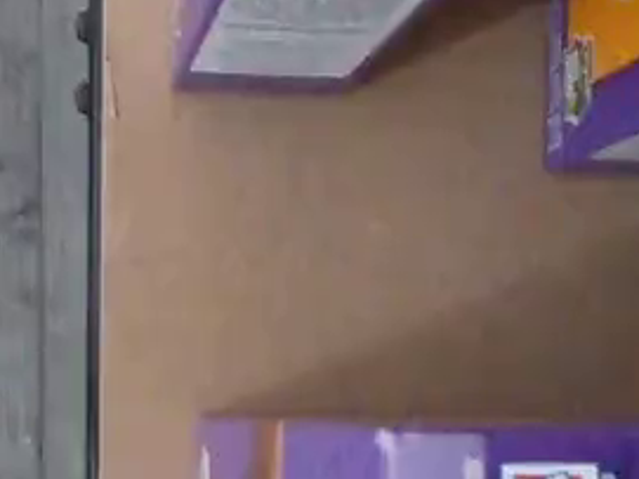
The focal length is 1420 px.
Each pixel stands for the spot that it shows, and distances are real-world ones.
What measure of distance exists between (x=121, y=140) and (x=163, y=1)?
4.0 centimetres

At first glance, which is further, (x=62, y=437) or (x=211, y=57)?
(x=62, y=437)

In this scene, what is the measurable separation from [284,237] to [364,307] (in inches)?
1.15

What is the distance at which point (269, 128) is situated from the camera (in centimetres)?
39.0

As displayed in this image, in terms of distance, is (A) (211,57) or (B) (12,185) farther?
(B) (12,185)

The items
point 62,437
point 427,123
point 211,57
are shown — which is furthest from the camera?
point 62,437

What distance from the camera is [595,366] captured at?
1.316ft

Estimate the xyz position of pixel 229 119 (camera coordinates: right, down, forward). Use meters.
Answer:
(-0.024, -0.033, 0.389)

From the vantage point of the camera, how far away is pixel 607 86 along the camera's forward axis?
36.4cm

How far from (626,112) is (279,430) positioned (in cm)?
14.4

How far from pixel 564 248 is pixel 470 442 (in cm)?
22.6

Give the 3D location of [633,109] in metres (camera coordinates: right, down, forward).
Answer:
(0.074, -0.030, 0.351)

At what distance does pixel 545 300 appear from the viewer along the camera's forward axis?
15.77 inches

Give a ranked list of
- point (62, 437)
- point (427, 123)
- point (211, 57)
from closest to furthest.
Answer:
point (211, 57), point (427, 123), point (62, 437)

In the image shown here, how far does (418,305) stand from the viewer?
1.291 feet

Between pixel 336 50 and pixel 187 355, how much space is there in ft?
0.300

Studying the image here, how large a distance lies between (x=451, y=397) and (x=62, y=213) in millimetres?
138

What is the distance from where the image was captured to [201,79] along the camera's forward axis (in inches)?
14.66

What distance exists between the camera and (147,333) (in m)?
0.378

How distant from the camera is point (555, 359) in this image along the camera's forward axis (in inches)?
15.72

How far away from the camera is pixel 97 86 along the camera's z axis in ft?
1.274

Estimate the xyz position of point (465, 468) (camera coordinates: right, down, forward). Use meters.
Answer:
(0.019, 0.029, 0.183)

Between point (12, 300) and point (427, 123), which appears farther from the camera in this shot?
point (12, 300)
